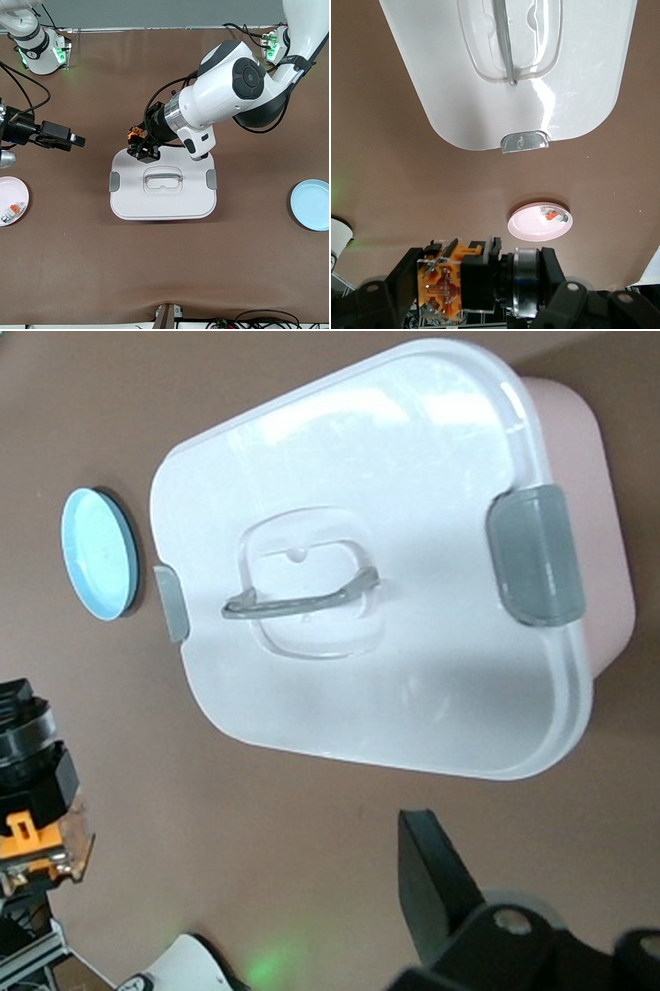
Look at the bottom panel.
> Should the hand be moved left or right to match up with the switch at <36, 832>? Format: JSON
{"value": "left"}
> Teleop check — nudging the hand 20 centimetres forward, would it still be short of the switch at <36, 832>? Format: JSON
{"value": false}
